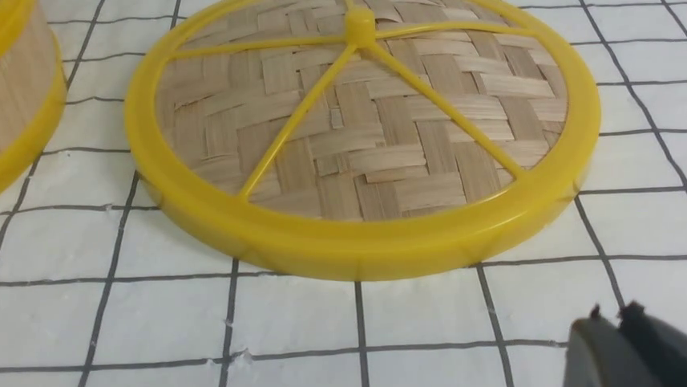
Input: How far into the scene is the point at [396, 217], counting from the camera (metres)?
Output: Around 0.290 m.
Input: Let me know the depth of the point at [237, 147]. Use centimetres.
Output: It's about 31.7 cm away.
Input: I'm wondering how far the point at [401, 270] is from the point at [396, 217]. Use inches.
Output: ~0.8 in
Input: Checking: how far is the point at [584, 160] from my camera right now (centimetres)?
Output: The point at [584, 160] sits about 31.6 cm away.
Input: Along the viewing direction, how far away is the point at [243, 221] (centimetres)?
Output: 29.2 cm from the camera.
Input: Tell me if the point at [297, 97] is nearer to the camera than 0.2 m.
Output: no
